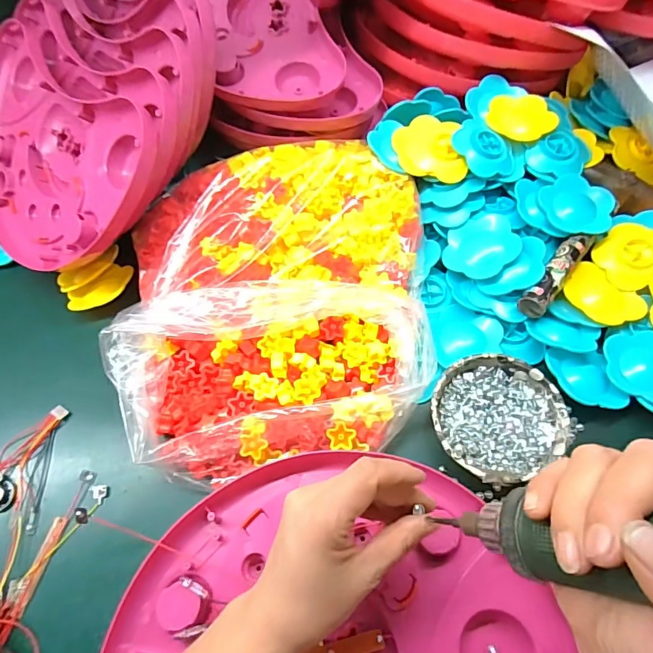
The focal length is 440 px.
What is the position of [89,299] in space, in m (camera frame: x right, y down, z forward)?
(-0.279, -0.031, 0.512)

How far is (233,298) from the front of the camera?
419 millimetres

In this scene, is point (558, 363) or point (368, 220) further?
point (368, 220)

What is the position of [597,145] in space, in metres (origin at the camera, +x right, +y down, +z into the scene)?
(0.326, -0.218, 0.525)

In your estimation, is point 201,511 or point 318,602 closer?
point 318,602

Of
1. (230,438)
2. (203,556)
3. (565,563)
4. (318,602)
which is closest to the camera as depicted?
(565,563)

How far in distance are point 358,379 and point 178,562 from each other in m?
0.22

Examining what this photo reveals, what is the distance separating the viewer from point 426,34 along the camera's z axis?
0.60 m

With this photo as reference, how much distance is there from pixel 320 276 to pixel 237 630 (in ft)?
1.09

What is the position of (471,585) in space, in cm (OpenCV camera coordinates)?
(11.2, 20.1, 33.8)

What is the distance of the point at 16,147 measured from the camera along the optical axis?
0.54 m

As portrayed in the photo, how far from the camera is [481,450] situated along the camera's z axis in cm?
38.8

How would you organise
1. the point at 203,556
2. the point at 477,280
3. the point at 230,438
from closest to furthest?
the point at 203,556 → the point at 230,438 → the point at 477,280

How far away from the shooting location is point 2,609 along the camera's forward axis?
0.37m

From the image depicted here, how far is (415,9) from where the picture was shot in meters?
0.55

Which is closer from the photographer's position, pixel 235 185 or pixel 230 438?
pixel 230 438

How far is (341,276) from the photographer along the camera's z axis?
0.49 m

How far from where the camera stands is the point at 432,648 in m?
0.32

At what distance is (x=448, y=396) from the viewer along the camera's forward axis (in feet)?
1.36

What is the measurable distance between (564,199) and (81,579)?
2.029 feet

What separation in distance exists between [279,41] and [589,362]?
530 mm

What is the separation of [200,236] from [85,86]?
0.27 metres

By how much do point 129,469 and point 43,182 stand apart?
364 mm
